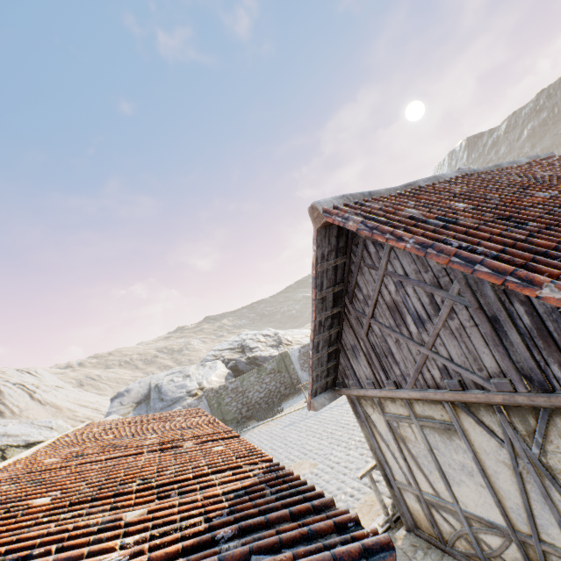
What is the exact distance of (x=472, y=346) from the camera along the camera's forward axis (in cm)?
320

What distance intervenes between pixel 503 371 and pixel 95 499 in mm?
4734

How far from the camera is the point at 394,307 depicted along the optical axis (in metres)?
4.01

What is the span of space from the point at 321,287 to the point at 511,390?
101 inches

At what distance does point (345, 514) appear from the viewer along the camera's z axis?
7.44 ft

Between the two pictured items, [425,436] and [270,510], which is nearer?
[270,510]

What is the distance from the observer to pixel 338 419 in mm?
12974

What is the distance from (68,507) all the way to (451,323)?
15.8 feet

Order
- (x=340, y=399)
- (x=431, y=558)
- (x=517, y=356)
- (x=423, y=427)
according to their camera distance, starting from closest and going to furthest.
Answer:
1. (x=517, y=356)
2. (x=423, y=427)
3. (x=431, y=558)
4. (x=340, y=399)

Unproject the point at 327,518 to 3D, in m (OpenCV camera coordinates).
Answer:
(0.39, 1.99, 2.34)

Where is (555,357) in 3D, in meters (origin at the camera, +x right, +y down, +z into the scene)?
(2.51, 0.71, 2.57)

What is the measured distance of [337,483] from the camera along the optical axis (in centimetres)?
828

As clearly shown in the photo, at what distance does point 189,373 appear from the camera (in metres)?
23.3

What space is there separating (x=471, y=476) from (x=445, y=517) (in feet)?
4.48

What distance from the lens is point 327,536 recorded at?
209 centimetres

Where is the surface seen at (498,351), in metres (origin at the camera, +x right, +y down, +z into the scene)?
(2.28, 0.75, 2.94)

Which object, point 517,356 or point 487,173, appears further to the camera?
point 487,173

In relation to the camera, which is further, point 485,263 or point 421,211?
point 421,211

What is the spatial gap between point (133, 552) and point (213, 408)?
62.2 ft

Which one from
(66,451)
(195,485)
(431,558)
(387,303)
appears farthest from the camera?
(66,451)

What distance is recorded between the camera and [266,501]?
8.81 feet

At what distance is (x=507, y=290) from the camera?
274cm

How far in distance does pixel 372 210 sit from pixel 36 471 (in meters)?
6.59
